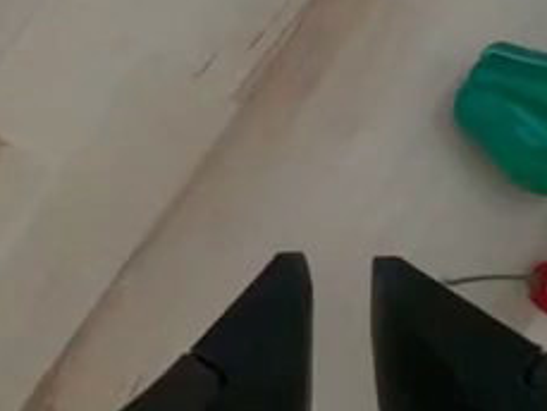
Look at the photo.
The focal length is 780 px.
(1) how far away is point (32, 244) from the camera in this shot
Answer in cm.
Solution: Approximately 30.6 cm
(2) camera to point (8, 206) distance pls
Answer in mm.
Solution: Approximately 308 mm
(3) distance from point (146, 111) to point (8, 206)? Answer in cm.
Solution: Approximately 6.7 cm
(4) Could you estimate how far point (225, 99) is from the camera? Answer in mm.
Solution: Approximately 307 mm
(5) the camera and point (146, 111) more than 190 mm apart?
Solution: Yes
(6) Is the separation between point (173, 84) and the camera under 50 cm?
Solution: Yes
